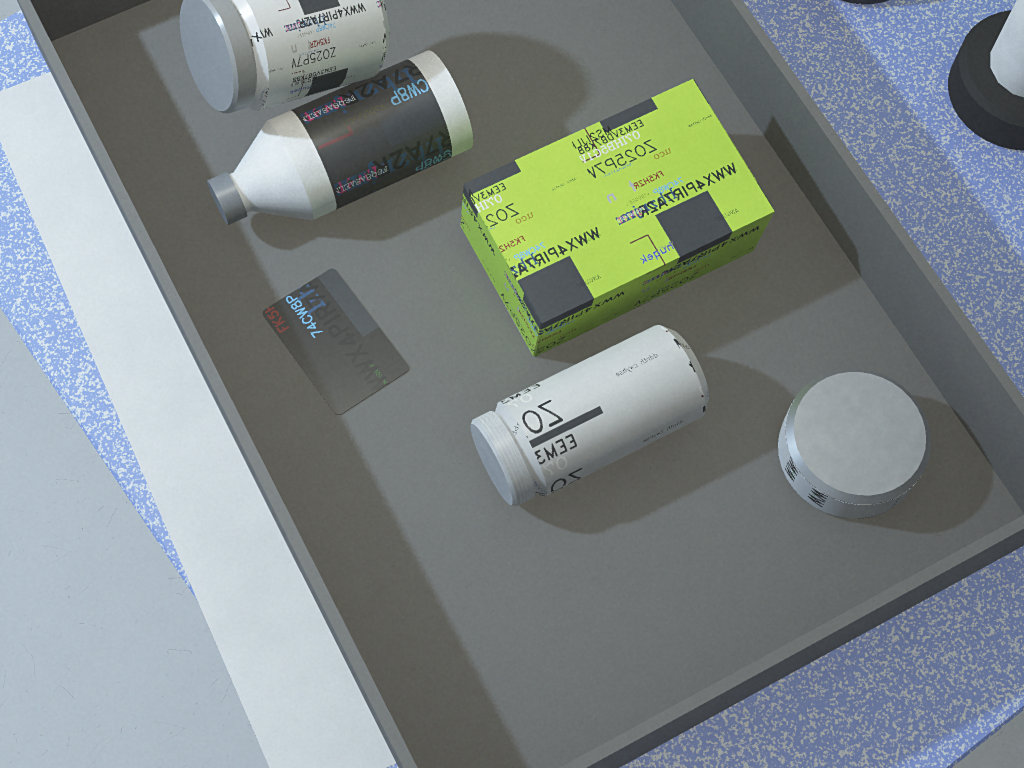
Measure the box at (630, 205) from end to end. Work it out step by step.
True span ~ 16.9 cm
Endpoints: (488, 275), (739, 153)
Span in the image = sqrt((739 - 488)**2 + (275 - 153)**2) = 279 px
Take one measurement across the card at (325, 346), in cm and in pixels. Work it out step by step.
True span ~ 5.3 cm
Endpoints: (300, 366), (369, 315)
Span in the image = sqrt((369 - 300)**2 + (366 - 315)**2) = 86 px
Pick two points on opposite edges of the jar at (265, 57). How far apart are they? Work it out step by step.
True span ~ 11.9 cm
Endpoints: (185, 57), (385, 57)
Span in the image = 385 - 185 = 200 px
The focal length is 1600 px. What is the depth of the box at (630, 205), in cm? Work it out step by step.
Distance = focal length * true span / span in the image = 1600 * 16.9 / 279 = 96.9 cm
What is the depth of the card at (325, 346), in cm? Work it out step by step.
Distance = focal length * true span / span in the image = 1600 * 5.3 / 86 = 98.6 cm
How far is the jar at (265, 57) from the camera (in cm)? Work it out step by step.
Distance = focal length * true span / span in the image = 1600 * 11.9 / 200 = 95.2 cm
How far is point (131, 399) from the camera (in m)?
0.972
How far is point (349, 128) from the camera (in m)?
0.969
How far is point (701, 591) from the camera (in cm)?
92.8
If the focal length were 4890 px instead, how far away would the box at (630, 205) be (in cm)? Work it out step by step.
Distance = focal length * true span / span in the image = 4890 * 16.9 / 279 = 296.2 cm
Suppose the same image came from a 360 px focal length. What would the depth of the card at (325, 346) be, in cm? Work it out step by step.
Distance = focal length * true span / span in the image = 360 * 5.3 / 86 = 22.2 cm
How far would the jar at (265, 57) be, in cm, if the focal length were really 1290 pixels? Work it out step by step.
Distance = focal length * true span / span in the image = 1290 * 11.9 / 200 = 76.8 cm
